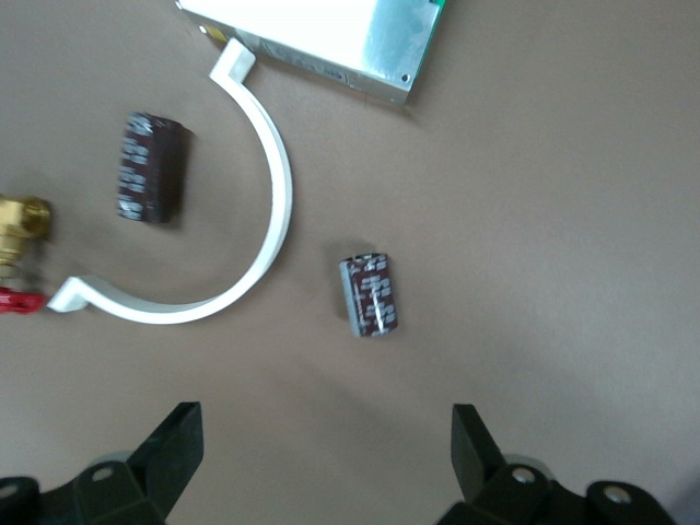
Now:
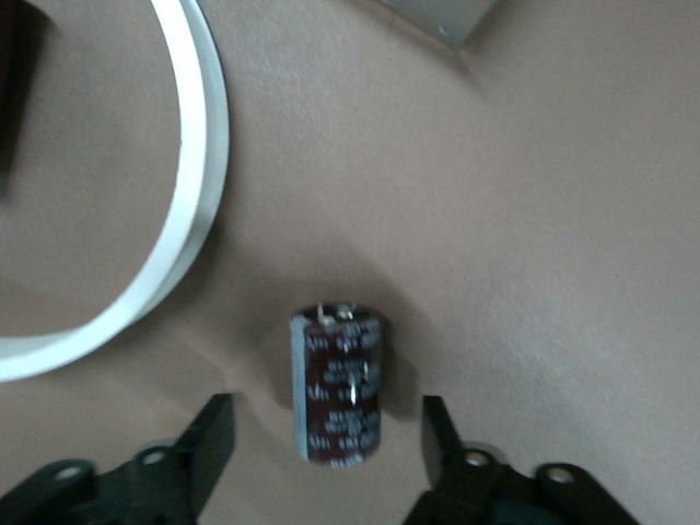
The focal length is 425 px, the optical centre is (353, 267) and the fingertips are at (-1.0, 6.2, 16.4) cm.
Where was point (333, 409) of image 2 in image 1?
[368, 304]
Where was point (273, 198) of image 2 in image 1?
[319, 203]
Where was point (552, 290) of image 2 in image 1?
[484, 226]
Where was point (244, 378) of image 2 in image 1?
[319, 306]
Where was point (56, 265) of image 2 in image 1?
[209, 258]
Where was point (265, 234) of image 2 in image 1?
[318, 223]
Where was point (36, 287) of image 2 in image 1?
[200, 272]
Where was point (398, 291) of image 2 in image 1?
[395, 243]
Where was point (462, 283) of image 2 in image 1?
[430, 231]
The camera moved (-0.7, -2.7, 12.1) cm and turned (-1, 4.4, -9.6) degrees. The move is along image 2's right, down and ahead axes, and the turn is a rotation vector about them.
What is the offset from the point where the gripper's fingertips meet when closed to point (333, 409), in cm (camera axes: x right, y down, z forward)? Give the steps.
Same point in image 1: (368, 304)
Lens distortion: small
Without the rotation = (368, 304) rotated by (1, -4.4, 9.6) degrees = (330, 296)
Disparity in y = 296 − 409 = -113 px
Pixels from centre = 296 − 267 = 29 px
Depth = (focal length × move down − pixels from centre × move ahead) / disparity = (425 × (-2.7) − 29 × 12.1) / (-113) = (-1147.5 − 350.9) / (-113) = -1498.4 / (-113) = 13.3 cm
Right of the camera = (x − centre x) × depth / focal length = (333 − 353) × 13.3 / 425 = -0.6 cm
Down from the camera = (y − centre y) × depth / focal length = (409 − 267) × 13.3 / 425 = 4.4 cm
Offset = (right, down, depth) − fingertips = (-0.6, 4.4, 13.3) − (-1.0, 6.2, 16.4) = (0.4, -1.8, -3.1) cm
Between the fingers? no
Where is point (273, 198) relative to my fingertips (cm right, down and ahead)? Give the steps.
Same point in image 1: (319, 203)
Lens distortion: small
Without the rotation = (319, 203) rotated by (1, -4.4, 9.6) degrees = (298, 187)
Disparity in x = 298 − 273 = 25 px
Pixels from centre = 298 − 353 = -55 px
Depth = (focal length × move right − pixels from centre × move ahead) / disparity = (425 × (-0.7) − (-55) × 12.1) / 25 = (-297.5 − (-665.5)) / 25 = 368 / 25 = 14.7 cm
Right of the camera = (x − centre x) × depth / focal length = (273 − 353) × 14.7 / 425 = -2.8 cm
Down from the camera = (y − centre y) × depth / focal length = (198 − 267) × 14.7 / 425 = -2.4 cm
Offset = (right, down, depth) − fingertips = (-2.8, -2.4, 14.7) − (-1.0, 6.2, 16.4) = (-1.8, -8.6, -1.7) cm
Between the fingers? no
